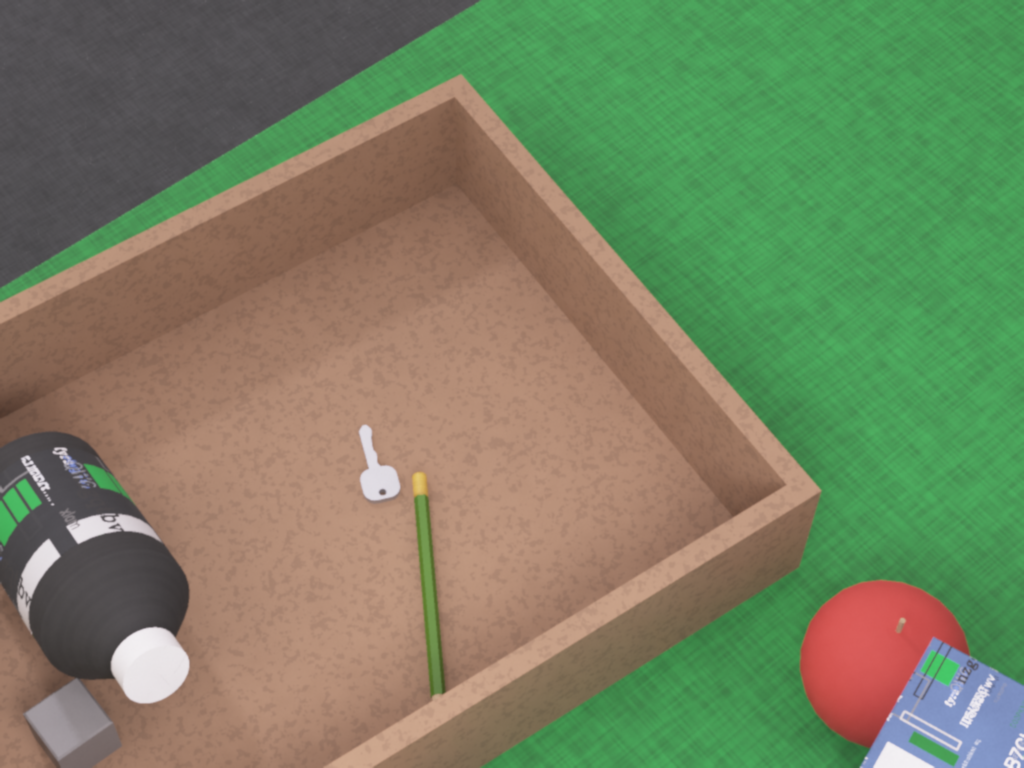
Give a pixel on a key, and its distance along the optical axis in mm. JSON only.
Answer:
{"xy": [377, 474], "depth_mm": 986}

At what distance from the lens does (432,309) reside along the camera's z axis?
41.12 inches

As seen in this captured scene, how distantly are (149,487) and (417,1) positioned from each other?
112.6 centimetres

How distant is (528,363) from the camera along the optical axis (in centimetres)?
102.7

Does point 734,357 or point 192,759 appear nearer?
point 192,759

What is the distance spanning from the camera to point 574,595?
955 millimetres

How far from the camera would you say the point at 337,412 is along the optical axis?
3.311ft

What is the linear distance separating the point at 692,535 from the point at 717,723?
98mm

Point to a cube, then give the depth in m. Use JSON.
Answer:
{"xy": [73, 727], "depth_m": 0.884}

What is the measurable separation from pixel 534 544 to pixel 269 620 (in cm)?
13.3

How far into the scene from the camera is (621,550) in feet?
3.178

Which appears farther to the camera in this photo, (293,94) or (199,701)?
(293,94)

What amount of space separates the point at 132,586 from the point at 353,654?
128 millimetres

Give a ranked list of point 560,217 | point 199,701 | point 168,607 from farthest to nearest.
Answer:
1. point 560,217
2. point 199,701
3. point 168,607

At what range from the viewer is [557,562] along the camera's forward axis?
965 millimetres

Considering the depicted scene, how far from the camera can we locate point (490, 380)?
1021 mm

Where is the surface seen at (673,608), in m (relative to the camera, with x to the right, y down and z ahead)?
(0.074, 0.102, 0.905)

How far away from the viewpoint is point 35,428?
3.286 feet

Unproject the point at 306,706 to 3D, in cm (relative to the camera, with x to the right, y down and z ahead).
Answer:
(-9.5, 15.0, 92.2)
